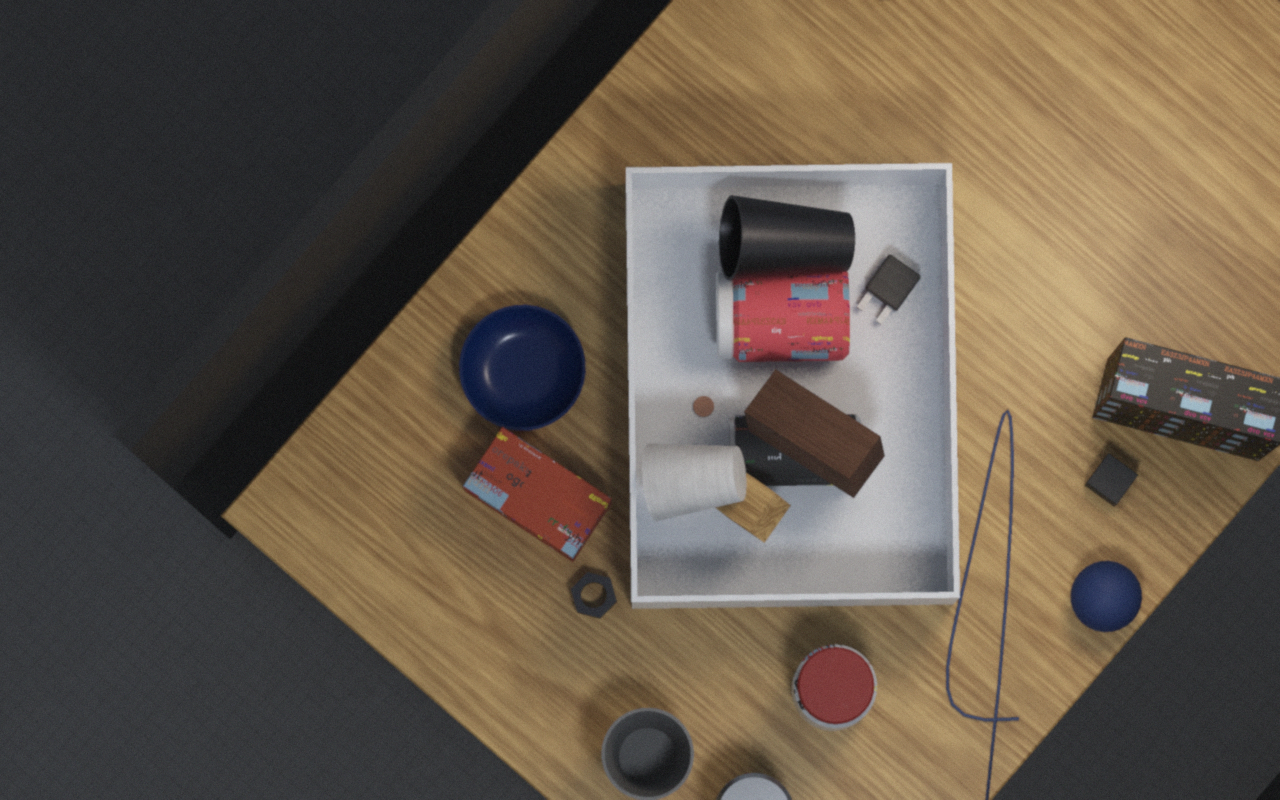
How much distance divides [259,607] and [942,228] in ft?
3.86

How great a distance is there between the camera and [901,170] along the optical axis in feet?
18.06

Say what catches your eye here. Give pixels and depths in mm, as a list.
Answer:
- nut (589, 580): 5566 mm
- bowl (522, 367): 5600 mm

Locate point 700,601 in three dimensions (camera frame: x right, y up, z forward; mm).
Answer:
(55, -184, 5471)

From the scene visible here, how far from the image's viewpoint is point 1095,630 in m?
5.55

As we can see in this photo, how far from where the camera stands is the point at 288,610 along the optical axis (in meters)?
6.45

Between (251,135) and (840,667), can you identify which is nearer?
(840,667)

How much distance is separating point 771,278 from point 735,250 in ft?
0.14

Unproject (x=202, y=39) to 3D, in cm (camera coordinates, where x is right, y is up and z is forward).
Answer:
(-47.6, 39.3, 650.8)

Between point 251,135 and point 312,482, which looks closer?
point 312,482

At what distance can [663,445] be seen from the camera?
215.97 inches

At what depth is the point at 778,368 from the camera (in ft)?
18.37

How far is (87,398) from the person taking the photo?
21.241ft

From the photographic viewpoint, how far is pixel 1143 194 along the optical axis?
561.7 cm

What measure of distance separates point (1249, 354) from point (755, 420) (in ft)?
1.59

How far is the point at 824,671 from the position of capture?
5461 millimetres

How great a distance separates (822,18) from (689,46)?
128 mm

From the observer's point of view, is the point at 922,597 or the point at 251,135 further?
the point at 251,135
